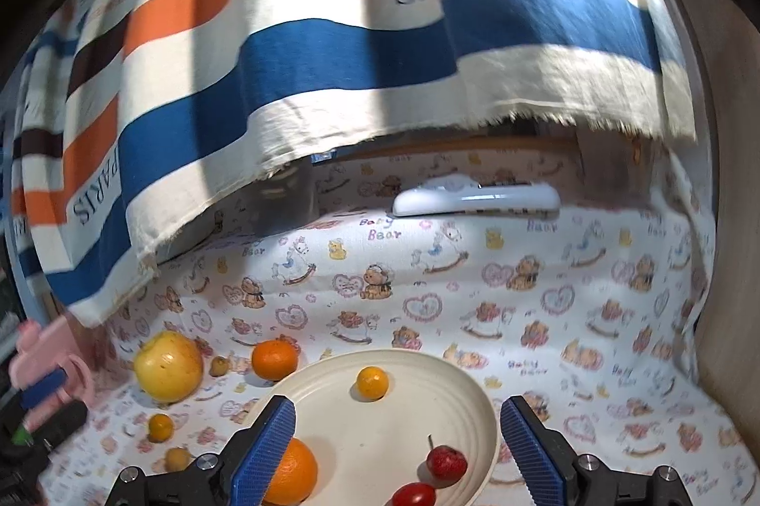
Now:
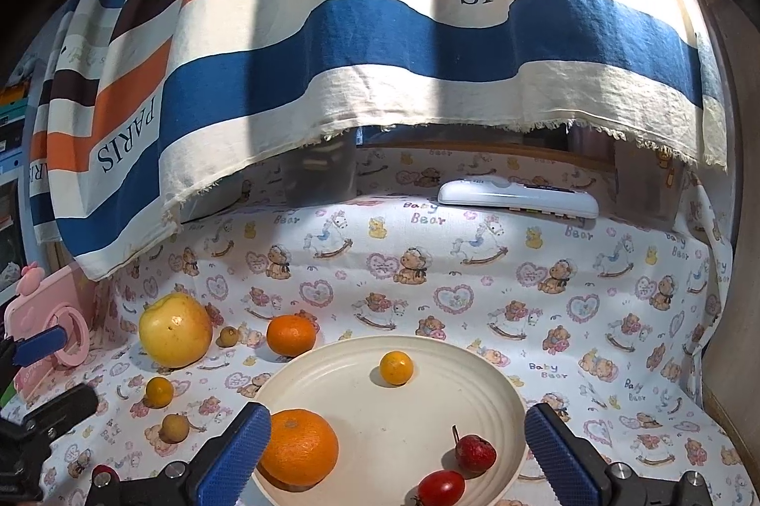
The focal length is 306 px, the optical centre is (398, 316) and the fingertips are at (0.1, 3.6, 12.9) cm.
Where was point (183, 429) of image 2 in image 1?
[184, 461]
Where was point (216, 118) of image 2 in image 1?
[171, 167]
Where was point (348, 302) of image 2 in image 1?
[322, 322]
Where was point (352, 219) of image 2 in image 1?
[313, 244]
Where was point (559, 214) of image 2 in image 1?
[518, 210]
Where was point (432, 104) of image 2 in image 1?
[375, 116]
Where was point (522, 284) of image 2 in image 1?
[489, 285]
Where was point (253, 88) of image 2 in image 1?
[201, 131]
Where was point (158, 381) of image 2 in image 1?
[158, 418]
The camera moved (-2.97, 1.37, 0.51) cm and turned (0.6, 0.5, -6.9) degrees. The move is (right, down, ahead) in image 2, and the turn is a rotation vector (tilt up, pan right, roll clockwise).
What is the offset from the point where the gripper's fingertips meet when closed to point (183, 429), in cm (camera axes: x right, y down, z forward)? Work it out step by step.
Same point in image 1: (184, 461)
Lens distortion: too large to triangulate
Estimated depth: about 18.6 cm
Right of the camera: about -17.1 cm
Down from the camera: about 9.0 cm
Offset = (right, down, depth) - fingertips = (-17.1, 9.0, 18.6) - (0.1, 3.6, 12.9) = (-17.2, 5.4, 5.7) cm
Between the fingers? no
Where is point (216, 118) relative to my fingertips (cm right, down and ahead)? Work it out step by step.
Same point in image 1: (171, 167)
Lens distortion: too large to triangulate
Estimated depth: about 16.5 cm
Right of the camera: about -13.8 cm
Down from the camera: about -15.0 cm
Offset = (right, down, depth) - fingertips = (-13.8, -15.0, 16.5) - (0.1, 3.6, 12.9) = (-13.9, -18.6, 3.6) cm
Between the fingers? no
